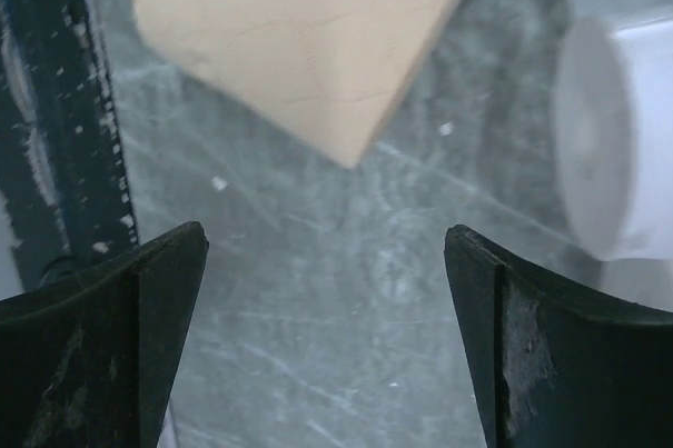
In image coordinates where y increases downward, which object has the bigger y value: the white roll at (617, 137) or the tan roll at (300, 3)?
the white roll
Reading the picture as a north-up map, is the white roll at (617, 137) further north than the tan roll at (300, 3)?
no
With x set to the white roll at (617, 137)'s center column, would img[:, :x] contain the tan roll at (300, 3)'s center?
yes
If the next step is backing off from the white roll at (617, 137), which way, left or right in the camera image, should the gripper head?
left
